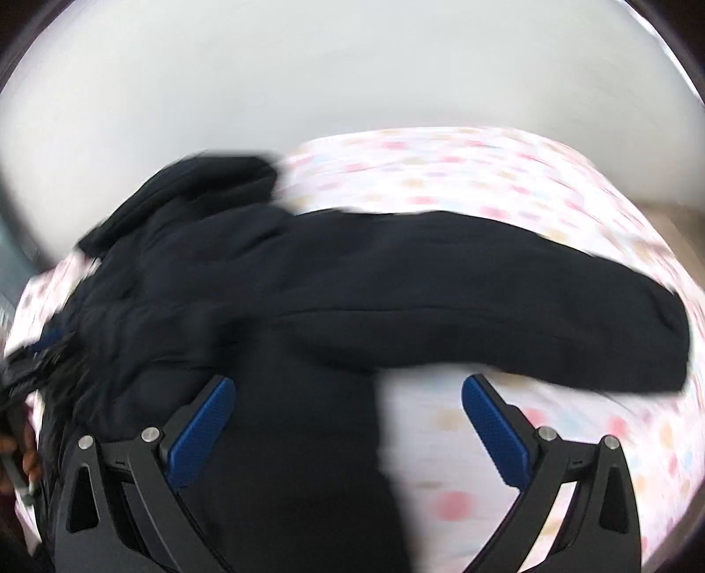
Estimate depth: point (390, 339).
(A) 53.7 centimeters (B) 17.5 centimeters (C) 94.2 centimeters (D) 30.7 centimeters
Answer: (B) 17.5 centimeters
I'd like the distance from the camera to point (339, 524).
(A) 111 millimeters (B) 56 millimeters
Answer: (A) 111 millimeters
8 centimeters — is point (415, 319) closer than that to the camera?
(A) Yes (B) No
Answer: (B) No
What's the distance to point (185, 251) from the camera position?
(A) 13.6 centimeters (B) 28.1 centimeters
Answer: (B) 28.1 centimeters
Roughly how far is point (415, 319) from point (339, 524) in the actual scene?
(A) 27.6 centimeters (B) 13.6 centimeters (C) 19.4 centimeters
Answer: (B) 13.6 centimeters
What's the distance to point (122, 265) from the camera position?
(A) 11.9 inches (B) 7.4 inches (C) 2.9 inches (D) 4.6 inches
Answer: (A) 11.9 inches
